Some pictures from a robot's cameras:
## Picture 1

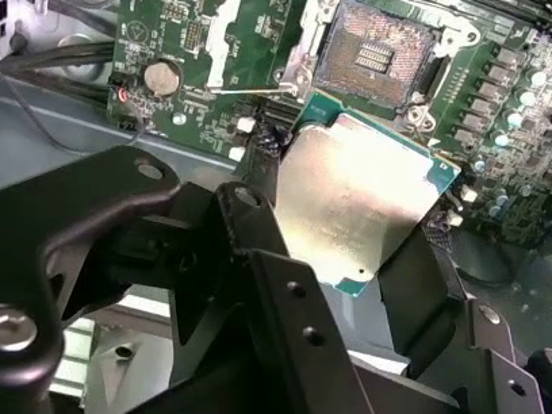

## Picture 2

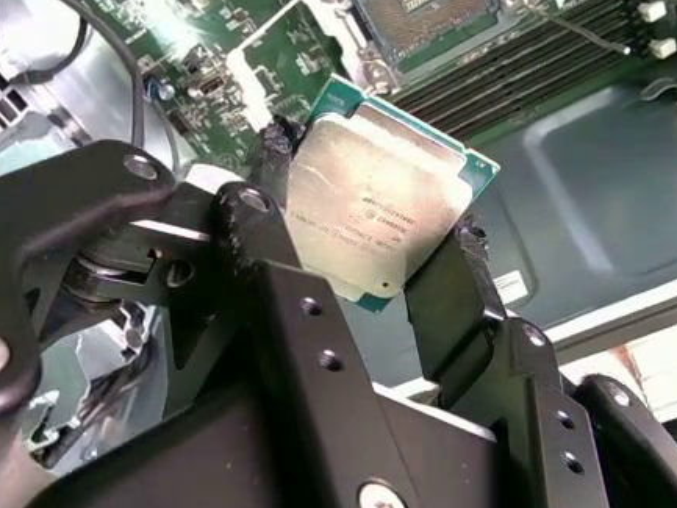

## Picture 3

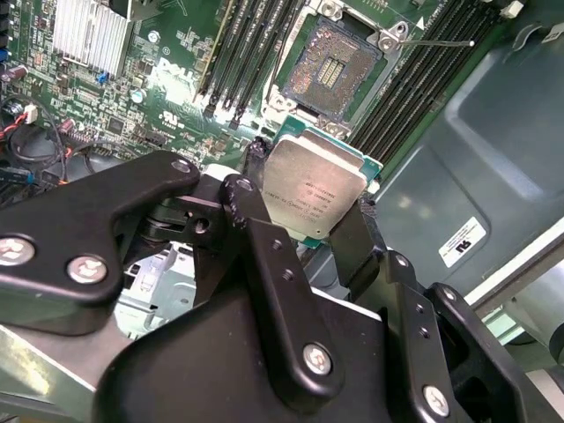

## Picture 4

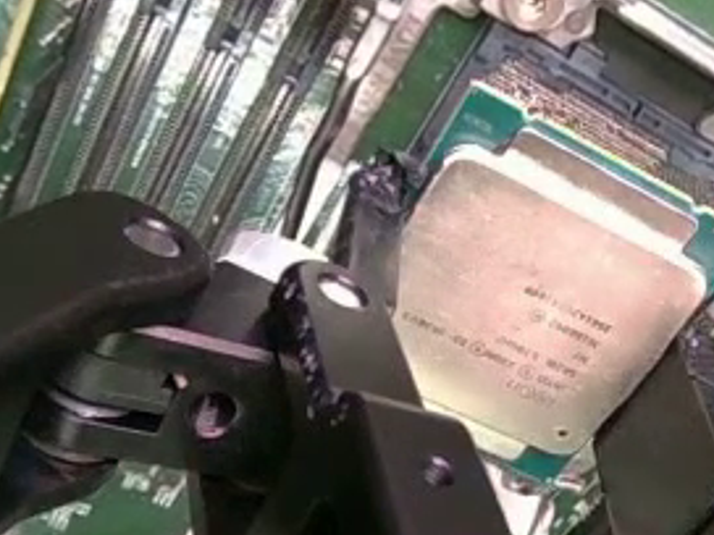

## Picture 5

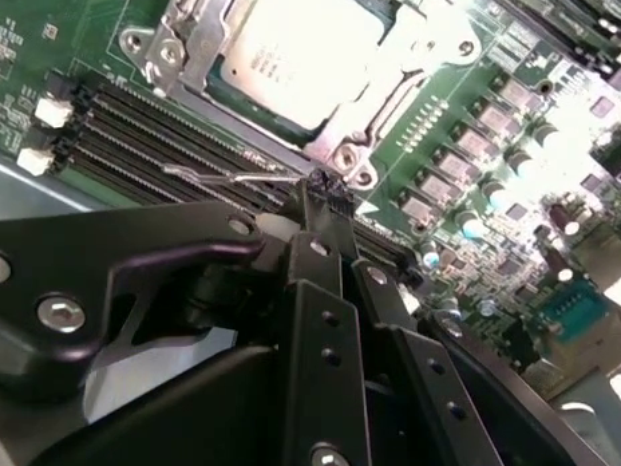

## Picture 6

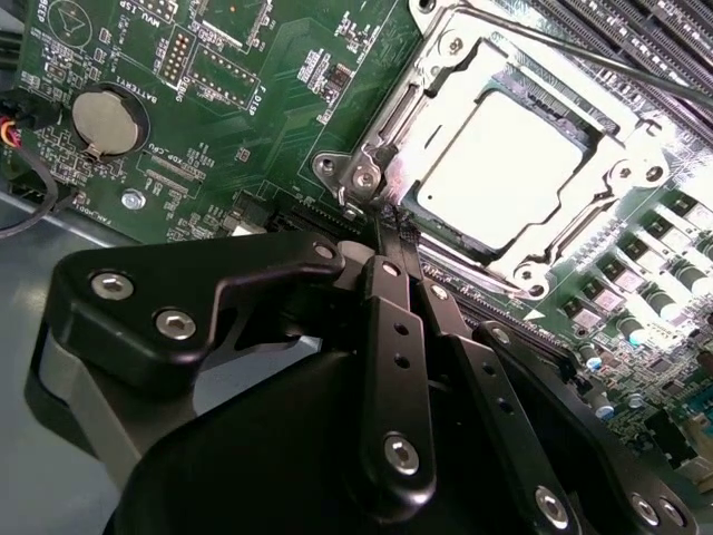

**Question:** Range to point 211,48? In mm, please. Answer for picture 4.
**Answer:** Estimated at 158 millimeters.

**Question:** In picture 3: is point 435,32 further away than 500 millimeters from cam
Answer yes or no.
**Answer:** No.

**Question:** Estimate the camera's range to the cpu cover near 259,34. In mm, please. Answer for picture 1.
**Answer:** 307 millimeters.

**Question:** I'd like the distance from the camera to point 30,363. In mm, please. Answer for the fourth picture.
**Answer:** It's roughly 89 millimeters from the lens.

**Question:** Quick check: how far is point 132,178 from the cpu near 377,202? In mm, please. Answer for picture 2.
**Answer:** roughly 63 millimeters

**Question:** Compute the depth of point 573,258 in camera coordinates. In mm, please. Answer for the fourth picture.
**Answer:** It's about 142 millimeters away.

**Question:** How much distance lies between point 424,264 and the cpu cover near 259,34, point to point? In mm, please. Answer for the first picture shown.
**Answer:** roughly 208 millimeters

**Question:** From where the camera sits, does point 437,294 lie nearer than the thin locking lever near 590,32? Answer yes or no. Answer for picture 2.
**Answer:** Yes.

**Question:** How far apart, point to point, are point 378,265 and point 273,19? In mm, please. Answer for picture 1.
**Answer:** ~192 millimeters

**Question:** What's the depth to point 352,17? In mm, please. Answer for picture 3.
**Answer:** Estimated at 231 millimeters.

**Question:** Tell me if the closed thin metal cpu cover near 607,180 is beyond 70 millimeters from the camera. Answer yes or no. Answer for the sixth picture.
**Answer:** Yes.

